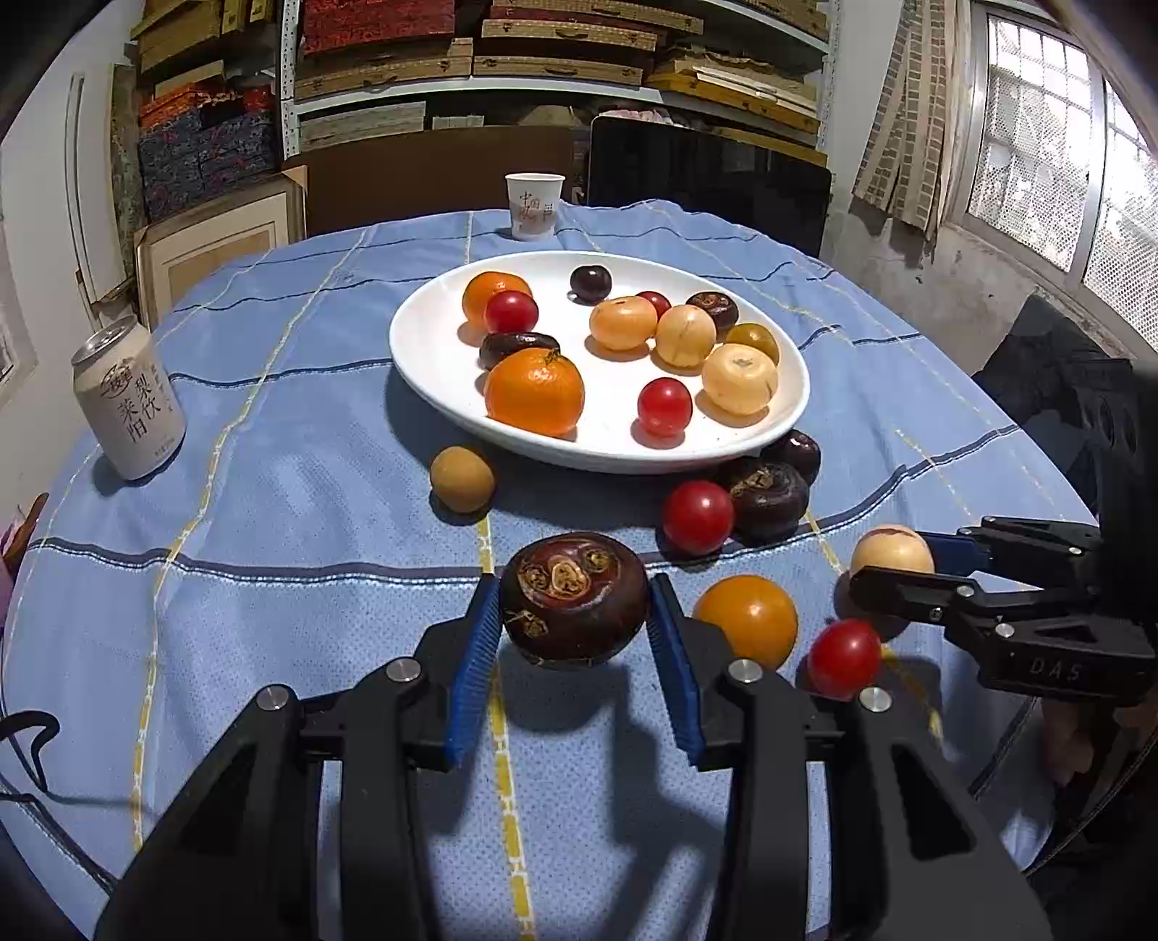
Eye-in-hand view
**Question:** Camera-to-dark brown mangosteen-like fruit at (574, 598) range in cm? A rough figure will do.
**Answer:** 11

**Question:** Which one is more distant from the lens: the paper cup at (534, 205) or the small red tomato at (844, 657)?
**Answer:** paper cup

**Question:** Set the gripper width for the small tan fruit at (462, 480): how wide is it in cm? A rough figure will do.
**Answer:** 3

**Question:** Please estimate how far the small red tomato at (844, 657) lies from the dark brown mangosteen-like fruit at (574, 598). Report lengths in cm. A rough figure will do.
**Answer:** 10

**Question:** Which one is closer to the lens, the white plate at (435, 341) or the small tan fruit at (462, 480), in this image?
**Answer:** small tan fruit

